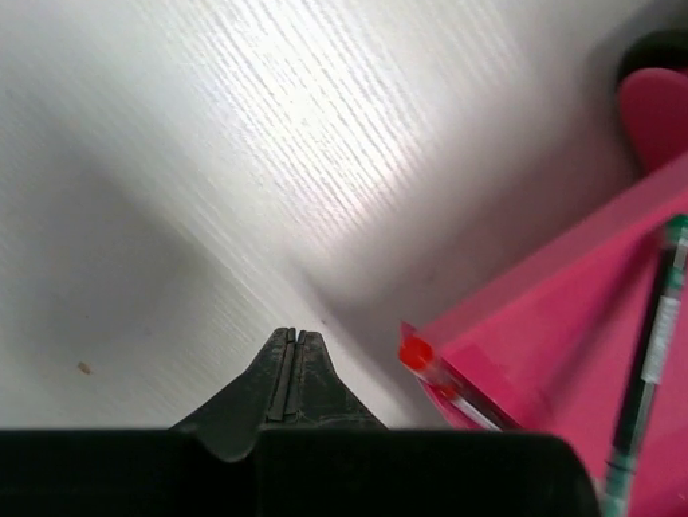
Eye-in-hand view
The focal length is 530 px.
The z-distance from the camera to pixel (389, 172) is 8.7 inches.
Taking depth into account, pixel (130, 322) and pixel (389, 172) are 4.8 inches apart.
In this image, the depth of pixel (142, 11) is roughly 7.1 inches.
Pixel (539, 306) lies at a distance from pixel (284, 310) of about 4.0 inches.
In the real scene, pixel (555, 309) and pixel (299, 246) are separated by 4.0 inches, point to point.
Pixel (539, 306) has a depth from the camera of 7.8 inches.
